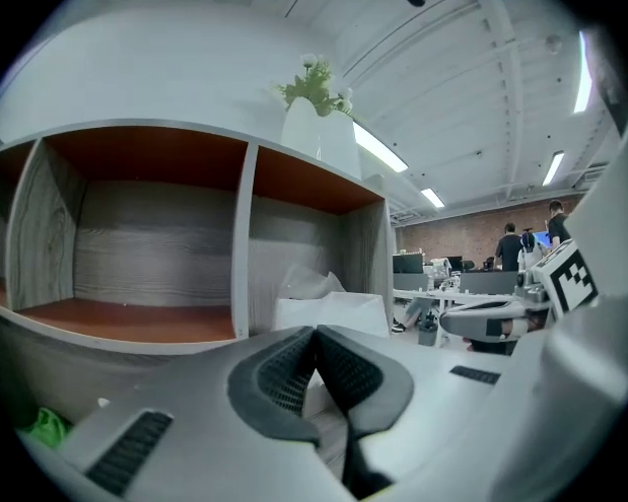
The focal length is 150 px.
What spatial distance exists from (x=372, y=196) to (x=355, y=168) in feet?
0.771

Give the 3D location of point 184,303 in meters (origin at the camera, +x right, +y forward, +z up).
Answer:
(-0.201, 0.188, -0.081)

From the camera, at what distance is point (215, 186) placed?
0.704 feet

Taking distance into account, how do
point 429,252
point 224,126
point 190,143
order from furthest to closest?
point 429,252 > point 224,126 > point 190,143

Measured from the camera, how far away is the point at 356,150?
1.504ft

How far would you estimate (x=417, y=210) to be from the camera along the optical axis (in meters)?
3.842

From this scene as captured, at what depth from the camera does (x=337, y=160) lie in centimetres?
39.9

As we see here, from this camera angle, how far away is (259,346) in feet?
0.241

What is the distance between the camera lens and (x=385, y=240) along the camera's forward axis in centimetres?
27.9

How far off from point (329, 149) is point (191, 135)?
14.39 inches

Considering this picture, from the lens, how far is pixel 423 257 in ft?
6.234

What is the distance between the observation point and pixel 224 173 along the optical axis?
18.6 cm

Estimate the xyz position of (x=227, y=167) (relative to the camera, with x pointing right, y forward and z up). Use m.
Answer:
(-0.115, 0.174, 0.111)

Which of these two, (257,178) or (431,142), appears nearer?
(257,178)

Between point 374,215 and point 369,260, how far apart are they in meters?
0.092

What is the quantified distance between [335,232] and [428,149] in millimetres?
2727

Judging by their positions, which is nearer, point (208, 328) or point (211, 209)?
point (208, 328)

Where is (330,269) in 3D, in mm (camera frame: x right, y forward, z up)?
(37, 346, -42)

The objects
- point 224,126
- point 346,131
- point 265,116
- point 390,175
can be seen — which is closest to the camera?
point 224,126

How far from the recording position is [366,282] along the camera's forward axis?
30.8 centimetres

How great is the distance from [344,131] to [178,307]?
635 mm

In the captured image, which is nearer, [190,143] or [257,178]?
[190,143]

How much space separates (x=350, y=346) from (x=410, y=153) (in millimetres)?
2934
